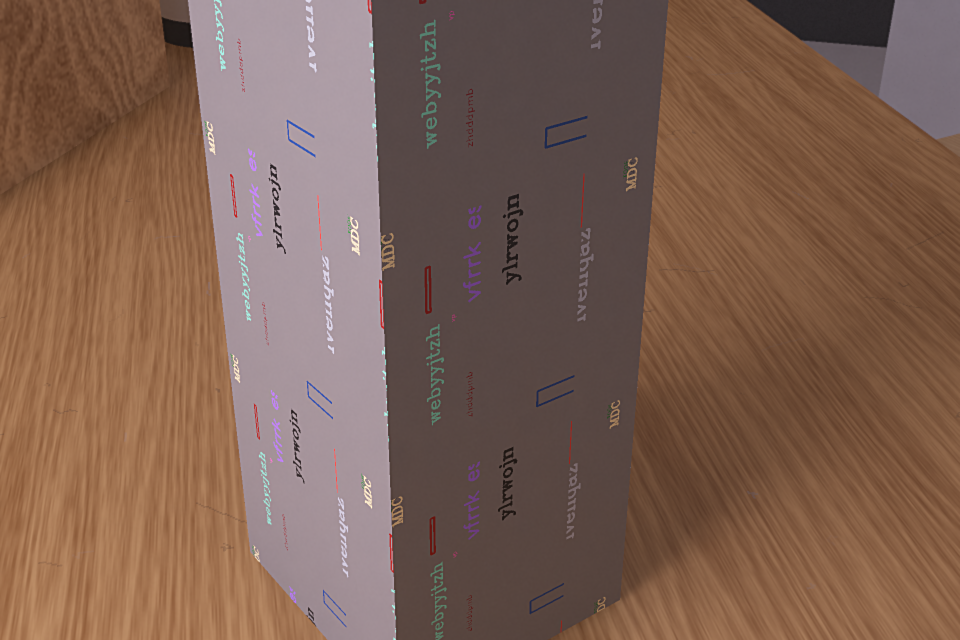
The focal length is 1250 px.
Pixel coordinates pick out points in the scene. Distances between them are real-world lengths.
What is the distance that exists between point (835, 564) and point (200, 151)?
37.0cm

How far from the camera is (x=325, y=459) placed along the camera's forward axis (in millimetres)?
283

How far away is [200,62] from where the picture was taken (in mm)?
273

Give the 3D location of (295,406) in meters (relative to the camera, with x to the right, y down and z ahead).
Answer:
(-0.042, 0.020, 0.288)

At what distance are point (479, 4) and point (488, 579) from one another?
5.34 inches

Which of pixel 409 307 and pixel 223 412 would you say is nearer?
pixel 409 307

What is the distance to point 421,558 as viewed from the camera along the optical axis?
27.4cm

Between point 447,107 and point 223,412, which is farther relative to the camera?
point 223,412

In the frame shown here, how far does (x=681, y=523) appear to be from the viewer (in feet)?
1.175

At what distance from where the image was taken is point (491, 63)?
0.752 feet

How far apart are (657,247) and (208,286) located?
0.588 feet

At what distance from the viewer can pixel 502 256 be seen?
251 mm

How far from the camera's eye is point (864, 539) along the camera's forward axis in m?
0.352

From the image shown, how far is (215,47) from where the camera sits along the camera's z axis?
26.4cm

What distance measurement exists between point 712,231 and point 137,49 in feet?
1.013

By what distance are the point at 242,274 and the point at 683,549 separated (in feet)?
0.479

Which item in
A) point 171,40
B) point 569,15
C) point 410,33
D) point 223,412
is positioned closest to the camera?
point 410,33

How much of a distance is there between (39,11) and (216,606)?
33.4cm

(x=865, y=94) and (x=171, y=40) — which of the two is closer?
(x=865, y=94)

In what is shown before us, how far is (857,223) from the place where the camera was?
1.737ft

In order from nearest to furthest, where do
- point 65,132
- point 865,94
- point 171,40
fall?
point 65,132 < point 865,94 < point 171,40

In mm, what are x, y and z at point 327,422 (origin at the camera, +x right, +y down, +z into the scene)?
(-34, 23, 275)

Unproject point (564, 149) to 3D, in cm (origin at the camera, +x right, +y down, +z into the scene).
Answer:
(1.7, -3.4, 24.9)
